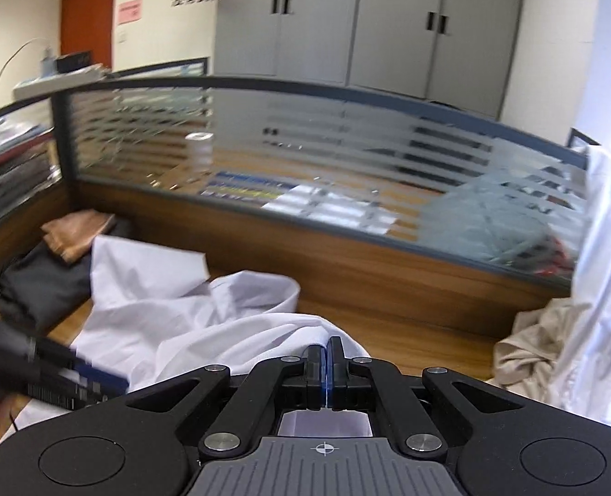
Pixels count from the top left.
Prompt: Could you figure out which of the spot at 494,277 and the spot at 48,131 is farther away?
A: the spot at 48,131
B: the spot at 494,277
Response: A

Prompt: Calculate the distance from the spot at 494,277 to the crumpled beige cloth at 535,345.
A: 13 cm
B: 7 cm
C: 25 cm
D: 3 cm
Response: A

Prompt: How far off is the spot at 545,38 from whoever took this picture?
A: 364 cm
B: 190 cm
C: 100 cm
Response: C

Prompt: Is the camera more than 88 cm away from the spot at 414,309?
A: No
B: Yes
Response: A

